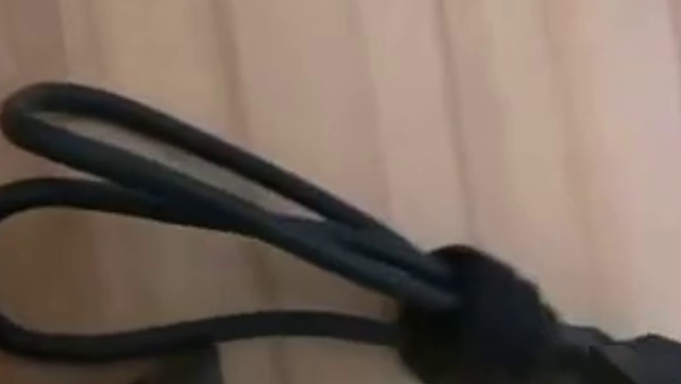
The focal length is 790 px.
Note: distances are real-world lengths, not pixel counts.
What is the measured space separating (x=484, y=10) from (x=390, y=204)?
0.037 m

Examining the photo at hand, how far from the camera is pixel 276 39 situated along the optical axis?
114mm

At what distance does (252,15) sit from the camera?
0.113m

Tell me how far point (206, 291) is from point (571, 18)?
0.262 ft

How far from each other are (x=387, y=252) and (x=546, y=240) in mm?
46

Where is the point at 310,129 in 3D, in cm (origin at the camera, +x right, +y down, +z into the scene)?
(-0.4, -0.9, 11.5)

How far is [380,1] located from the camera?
12.2cm

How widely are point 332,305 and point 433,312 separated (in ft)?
0.054

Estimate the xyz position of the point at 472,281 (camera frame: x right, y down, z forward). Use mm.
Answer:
(17, 12, 100)

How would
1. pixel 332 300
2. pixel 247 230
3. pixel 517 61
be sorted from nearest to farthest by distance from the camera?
pixel 247 230, pixel 332 300, pixel 517 61

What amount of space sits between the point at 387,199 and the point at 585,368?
37 millimetres

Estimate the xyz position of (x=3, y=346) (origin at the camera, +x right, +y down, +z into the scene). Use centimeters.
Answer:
(-4.0, 1.9, 9.2)

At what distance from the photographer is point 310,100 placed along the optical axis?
0.115 meters

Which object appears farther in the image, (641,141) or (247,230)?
(641,141)

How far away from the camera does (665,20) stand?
0.148 m

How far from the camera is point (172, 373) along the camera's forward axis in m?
0.090

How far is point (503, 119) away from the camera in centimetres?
13.0

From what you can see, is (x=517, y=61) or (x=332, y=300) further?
(x=517, y=61)

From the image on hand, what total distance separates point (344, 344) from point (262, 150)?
0.030 meters

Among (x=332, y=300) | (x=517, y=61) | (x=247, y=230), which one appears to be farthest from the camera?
(x=517, y=61)

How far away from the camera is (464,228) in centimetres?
12.4

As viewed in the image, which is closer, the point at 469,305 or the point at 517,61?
the point at 469,305

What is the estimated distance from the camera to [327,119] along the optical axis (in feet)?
0.381
